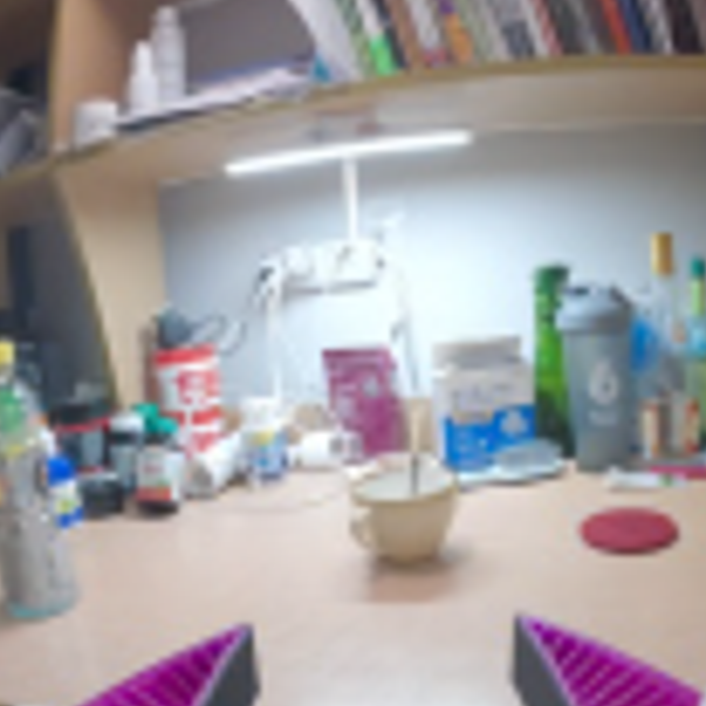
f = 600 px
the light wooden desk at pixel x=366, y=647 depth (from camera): 14.6 inches
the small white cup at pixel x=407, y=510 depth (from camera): 18.9 inches
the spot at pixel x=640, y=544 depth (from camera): 18.1 inches
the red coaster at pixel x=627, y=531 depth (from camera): 19.3 inches
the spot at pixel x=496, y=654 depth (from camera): 13.4 inches
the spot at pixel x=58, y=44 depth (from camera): 27.4 inches
